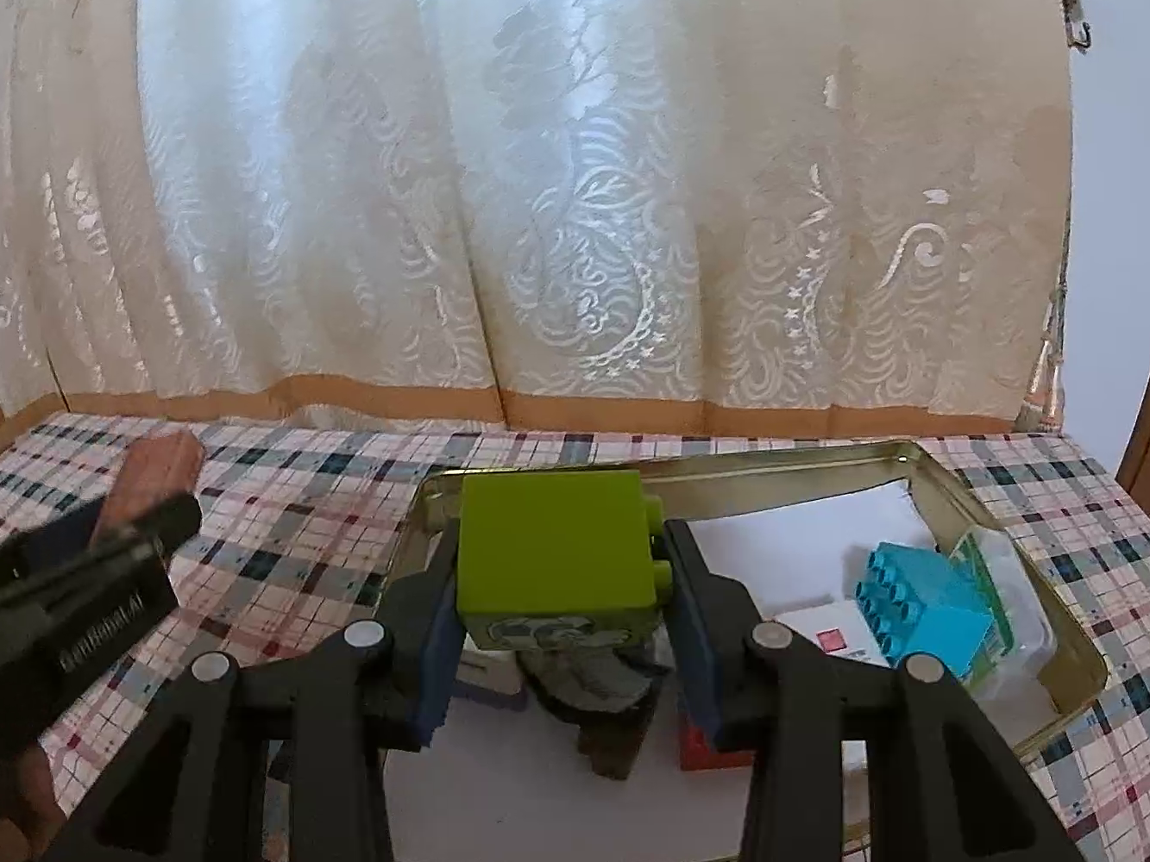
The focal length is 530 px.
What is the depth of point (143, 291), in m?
0.366
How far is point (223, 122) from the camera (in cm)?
31.5
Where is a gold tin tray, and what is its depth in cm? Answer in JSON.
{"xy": [718, 485], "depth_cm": 27.9}
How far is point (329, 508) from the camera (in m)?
0.317
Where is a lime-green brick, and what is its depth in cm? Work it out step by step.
Pixel: (549, 543)
Opposite edges: (459, 547), (648, 543)
Size in pixels = √((648 - 459)² + (547 - 543)²) = 189 px
Physical size ≈ 3.7 cm
Depth = focal length · physical size / size in pixels = 530 · 3.7 / 189 = 10.4 cm
